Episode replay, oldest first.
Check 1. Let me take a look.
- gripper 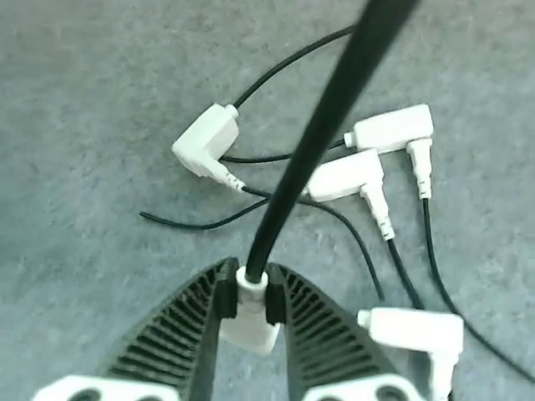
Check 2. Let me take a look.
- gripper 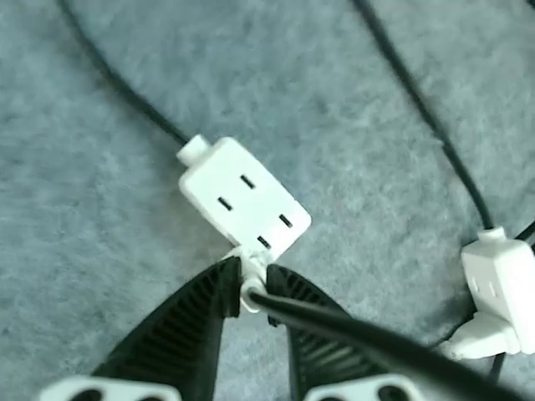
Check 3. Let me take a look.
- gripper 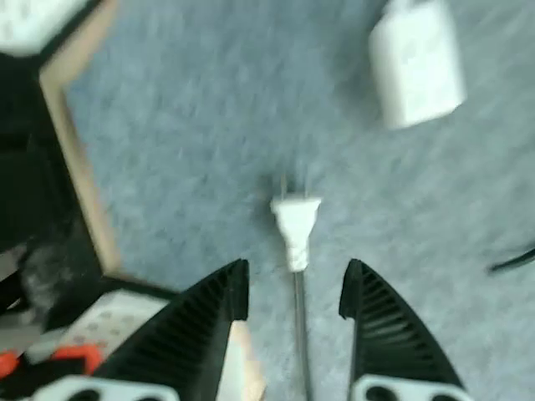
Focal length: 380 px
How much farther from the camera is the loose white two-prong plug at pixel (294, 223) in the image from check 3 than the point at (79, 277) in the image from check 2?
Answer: 4.4 cm
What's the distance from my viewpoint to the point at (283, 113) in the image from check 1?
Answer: approx. 29.4 cm
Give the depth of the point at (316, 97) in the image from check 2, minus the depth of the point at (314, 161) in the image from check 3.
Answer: -3.2 cm
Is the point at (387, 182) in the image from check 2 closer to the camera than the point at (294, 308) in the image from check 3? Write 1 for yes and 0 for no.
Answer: 1
